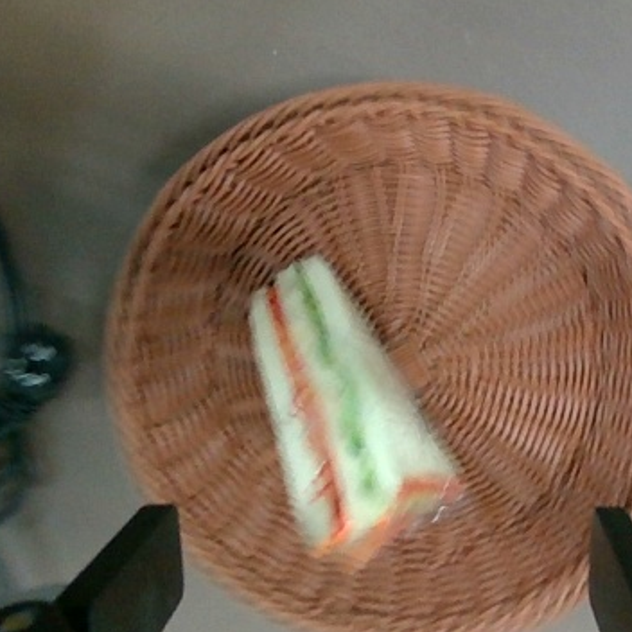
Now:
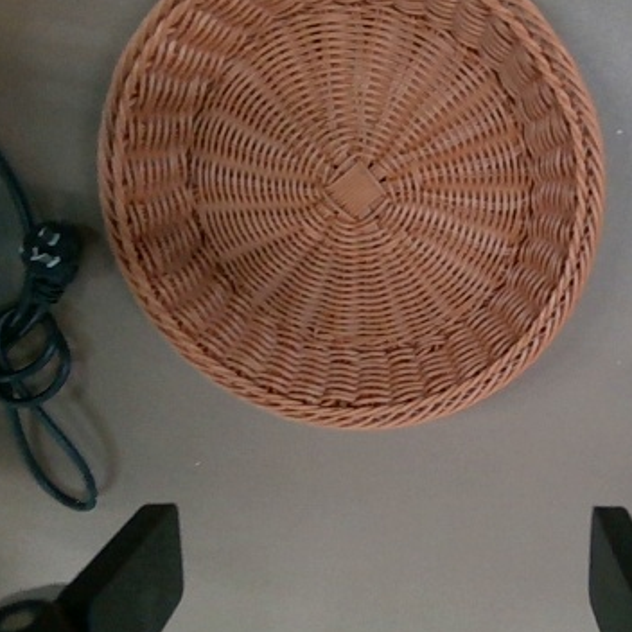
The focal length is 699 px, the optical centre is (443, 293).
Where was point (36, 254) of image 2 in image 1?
[21, 372]
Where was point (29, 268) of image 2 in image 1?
[7, 381]
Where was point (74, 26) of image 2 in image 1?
[122, 127]
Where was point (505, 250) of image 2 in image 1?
[557, 463]
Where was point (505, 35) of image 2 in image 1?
[609, 237]
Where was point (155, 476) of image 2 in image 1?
out of view
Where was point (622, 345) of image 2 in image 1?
out of view
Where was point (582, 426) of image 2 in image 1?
out of view
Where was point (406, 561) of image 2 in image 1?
out of view
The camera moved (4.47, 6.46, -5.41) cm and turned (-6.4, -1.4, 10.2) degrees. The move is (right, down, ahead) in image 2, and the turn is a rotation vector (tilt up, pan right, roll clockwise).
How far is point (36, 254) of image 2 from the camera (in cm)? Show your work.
In image 1: (21, 372)
Lens distortion: small
With the camera's turn undone = (21, 372) rotated by (6.4, 1.4, -10.2) degrees = (62, 363)
Parallax in y = 363 - 254 = 109 px
Pixels from centre = 363 - 293 = 70 px
Depth = (focal length * move down - pixels from centre * move ahead) / parallax = (699 * 6.46 - 70 * (-5.41)) / 109 = (4515.54 - (-378.7)) / 109 = 4894.24 / 109 = 44.9 cm
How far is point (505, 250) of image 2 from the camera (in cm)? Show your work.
In image 1: (557, 463)
Lens distortion: small
With the camera's turn undone = (557, 463) rotated by (6.4, 1.4, -10.2) degrees = (593, 359)
Parallax in y = 359 - 250 = 109 px
Pixels from centre = 359 - 293 = 66 px
Depth = (focal length * move down - pixels from centre * move ahead) / parallax = (699 * 6.46 - 66 * (-5.41)) / 109 = (4515.54 - (-357.06)) / 109 = 4872.6 / 109 = 44.7 cm
